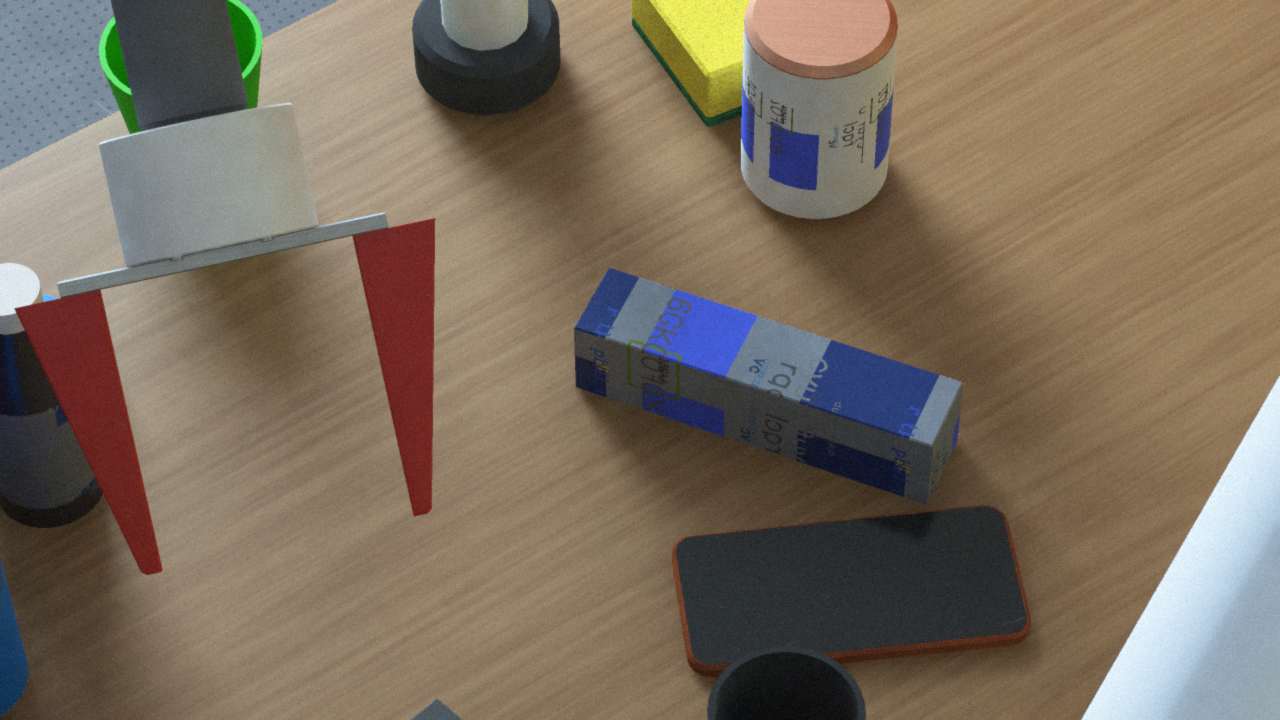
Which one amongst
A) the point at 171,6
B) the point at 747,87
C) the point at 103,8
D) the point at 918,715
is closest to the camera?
the point at 171,6

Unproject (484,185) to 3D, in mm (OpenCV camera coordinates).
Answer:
(-78, -88, 1738)

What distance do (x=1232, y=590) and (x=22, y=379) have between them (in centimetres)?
89.6

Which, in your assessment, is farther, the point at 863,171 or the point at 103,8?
the point at 103,8

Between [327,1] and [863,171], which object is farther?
[327,1]

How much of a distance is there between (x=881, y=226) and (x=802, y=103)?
3.82 inches

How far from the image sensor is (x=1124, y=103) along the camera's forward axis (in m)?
1.771

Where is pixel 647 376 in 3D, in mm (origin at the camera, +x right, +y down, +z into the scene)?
(4, 8, 1624)

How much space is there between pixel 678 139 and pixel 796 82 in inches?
5.05

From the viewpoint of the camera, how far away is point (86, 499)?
160.3 centimetres

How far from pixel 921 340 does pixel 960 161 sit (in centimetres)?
12.0

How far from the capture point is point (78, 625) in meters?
1.570

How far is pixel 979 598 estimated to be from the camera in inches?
61.66

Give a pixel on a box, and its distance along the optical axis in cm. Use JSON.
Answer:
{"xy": [768, 385], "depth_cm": 159.7}

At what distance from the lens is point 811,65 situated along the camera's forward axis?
163.7 centimetres

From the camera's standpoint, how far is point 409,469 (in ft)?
4.219

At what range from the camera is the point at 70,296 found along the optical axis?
4.174 ft

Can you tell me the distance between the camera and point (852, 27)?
1.653 metres
